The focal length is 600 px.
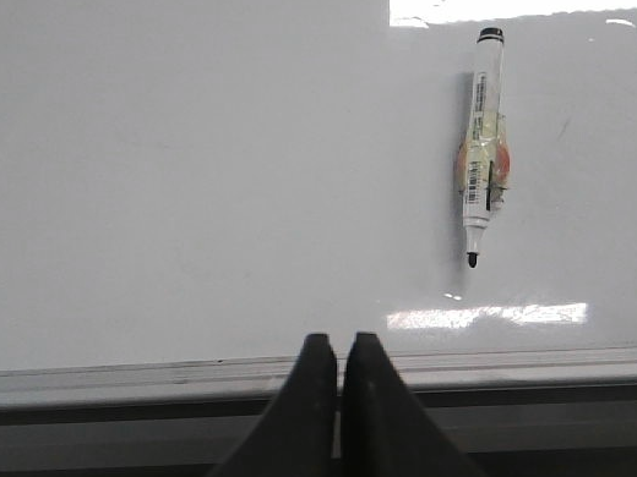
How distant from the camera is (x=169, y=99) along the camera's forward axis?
368 millimetres

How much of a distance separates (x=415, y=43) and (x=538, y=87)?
0.079 metres

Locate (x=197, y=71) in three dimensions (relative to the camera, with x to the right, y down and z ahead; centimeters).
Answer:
(-7.4, -10.3, 37.1)

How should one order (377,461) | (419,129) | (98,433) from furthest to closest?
(419,129) > (98,433) > (377,461)

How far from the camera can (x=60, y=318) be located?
1.119 ft

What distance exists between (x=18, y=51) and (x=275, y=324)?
234 mm

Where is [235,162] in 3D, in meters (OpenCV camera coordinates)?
(-0.049, -0.045, 0.357)

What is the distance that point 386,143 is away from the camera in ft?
1.164

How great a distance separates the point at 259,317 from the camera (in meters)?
0.337

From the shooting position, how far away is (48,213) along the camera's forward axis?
0.355m

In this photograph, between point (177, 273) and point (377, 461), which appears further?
point (177, 273)

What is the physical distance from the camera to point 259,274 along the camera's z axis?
0.342 m

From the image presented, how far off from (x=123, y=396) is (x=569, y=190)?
0.272 metres

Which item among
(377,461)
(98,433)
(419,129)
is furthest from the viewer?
(419,129)

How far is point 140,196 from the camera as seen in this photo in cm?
35.4

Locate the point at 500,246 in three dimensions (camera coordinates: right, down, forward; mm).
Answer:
(104, 5, 342)

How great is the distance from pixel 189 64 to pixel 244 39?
3.7 centimetres

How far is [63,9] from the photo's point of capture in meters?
0.384

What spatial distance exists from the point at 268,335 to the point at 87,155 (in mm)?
152

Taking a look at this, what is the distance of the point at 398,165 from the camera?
1.153 ft

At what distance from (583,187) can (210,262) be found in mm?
219
